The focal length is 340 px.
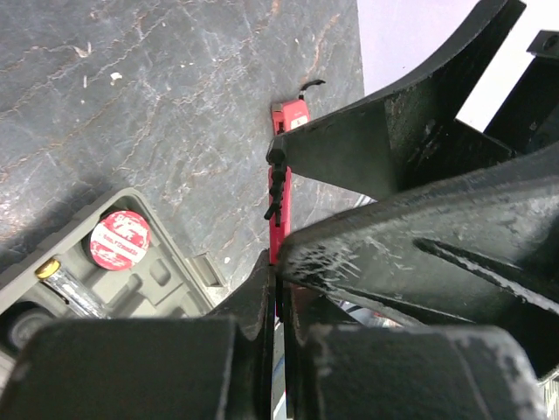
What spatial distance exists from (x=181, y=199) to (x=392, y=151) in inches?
7.99

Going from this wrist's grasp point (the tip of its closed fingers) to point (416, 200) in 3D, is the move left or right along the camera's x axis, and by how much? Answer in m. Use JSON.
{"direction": "right", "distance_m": 0.032}

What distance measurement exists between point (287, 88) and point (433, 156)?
0.302 metres

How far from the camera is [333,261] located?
84mm

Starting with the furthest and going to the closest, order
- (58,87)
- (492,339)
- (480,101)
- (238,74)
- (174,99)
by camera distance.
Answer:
(480,101)
(238,74)
(174,99)
(58,87)
(492,339)

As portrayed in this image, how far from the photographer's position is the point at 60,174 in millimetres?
216

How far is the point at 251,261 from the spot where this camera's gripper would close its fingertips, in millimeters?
266

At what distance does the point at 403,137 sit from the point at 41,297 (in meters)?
0.223

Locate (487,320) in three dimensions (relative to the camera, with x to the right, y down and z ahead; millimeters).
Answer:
(59, 32, 99)

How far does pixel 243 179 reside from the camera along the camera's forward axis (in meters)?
0.376

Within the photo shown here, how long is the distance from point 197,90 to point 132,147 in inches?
3.35

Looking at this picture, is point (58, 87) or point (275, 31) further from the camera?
point (275, 31)

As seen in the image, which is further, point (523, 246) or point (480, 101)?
point (480, 101)

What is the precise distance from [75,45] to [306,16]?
0.321 meters

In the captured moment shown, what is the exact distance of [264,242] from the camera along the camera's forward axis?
0.425 m

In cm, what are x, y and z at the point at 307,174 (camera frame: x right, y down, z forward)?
(1.1, -1.7, 16.4)

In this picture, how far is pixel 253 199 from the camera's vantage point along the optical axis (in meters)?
0.397

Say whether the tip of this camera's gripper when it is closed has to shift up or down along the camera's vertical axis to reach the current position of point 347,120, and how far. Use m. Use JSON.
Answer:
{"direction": "up", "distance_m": 0.060}

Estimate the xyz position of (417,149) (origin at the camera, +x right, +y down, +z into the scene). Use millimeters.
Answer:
(63, -29, 162)

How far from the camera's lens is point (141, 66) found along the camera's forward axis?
0.255 metres

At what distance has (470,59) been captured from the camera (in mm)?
141

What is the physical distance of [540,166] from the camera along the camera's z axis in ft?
0.258

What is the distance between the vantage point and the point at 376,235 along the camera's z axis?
80mm

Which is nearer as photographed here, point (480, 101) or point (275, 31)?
point (275, 31)

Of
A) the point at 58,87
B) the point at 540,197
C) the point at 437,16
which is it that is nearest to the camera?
the point at 540,197

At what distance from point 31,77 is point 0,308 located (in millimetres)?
130

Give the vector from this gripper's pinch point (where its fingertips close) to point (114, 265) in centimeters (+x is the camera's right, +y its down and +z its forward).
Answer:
(-11.4, 1.8, 8.4)
